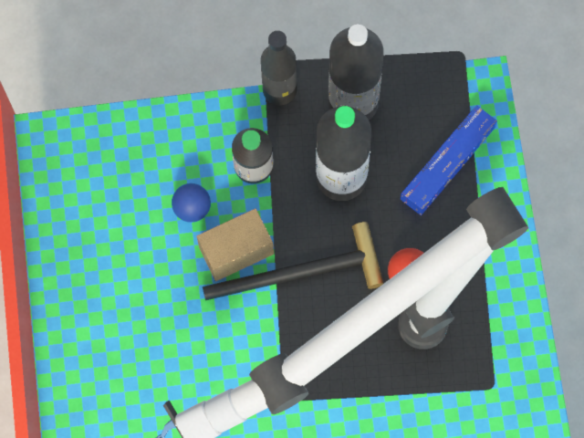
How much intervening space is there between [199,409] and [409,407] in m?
0.448

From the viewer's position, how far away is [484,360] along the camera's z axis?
3.019 m

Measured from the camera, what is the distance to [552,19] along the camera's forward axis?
384.7 centimetres

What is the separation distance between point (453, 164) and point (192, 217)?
45.2cm

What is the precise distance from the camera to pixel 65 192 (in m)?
3.111

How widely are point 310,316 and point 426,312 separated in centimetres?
24.4

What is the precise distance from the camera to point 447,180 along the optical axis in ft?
10.094

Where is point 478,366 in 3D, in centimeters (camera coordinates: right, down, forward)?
(31.1, 24.6, 301.7)

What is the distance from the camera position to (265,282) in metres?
3.038

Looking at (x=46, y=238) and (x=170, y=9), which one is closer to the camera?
(x=46, y=238)

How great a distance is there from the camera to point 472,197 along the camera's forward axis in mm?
3101

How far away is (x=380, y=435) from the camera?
298.7 cm

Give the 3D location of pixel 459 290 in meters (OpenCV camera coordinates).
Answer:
(0.258, 0.111, 2.794)

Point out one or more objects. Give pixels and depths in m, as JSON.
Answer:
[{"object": "hammer", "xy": [308, 269], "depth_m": 3.041}]

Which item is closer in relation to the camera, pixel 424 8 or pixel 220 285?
pixel 220 285

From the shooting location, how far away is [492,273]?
10.051 feet

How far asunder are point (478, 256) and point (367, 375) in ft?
1.425
